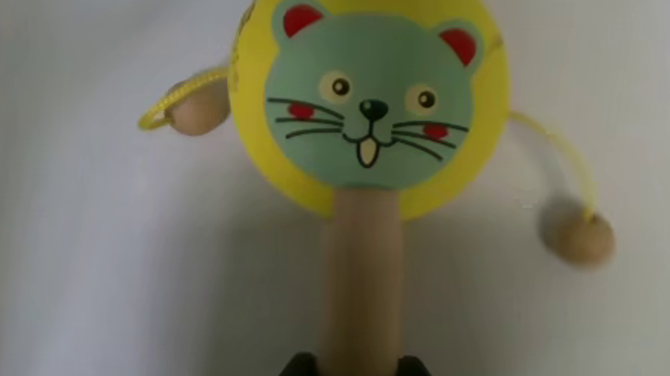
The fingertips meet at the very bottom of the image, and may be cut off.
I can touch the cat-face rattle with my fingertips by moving 0.1 centimeters to the right, 5.4 centimeters up and 1.8 centimeters forward.
